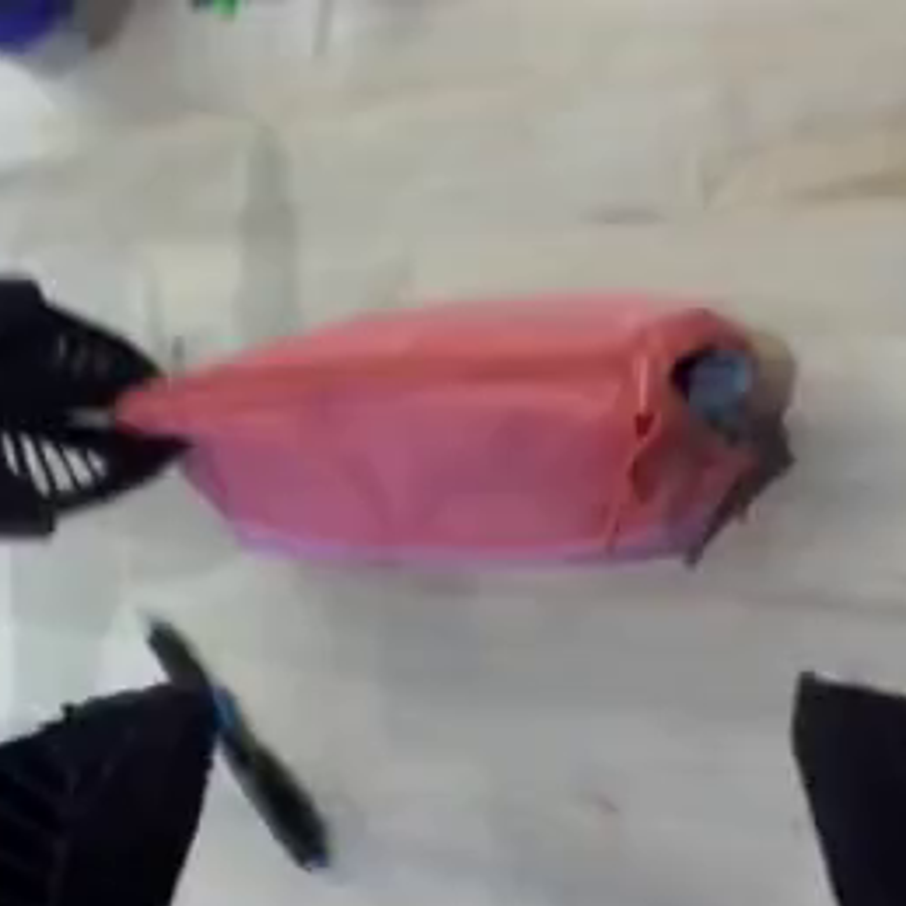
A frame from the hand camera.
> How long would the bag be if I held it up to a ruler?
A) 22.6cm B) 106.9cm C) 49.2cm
A
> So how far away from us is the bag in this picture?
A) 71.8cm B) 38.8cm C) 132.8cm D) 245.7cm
B
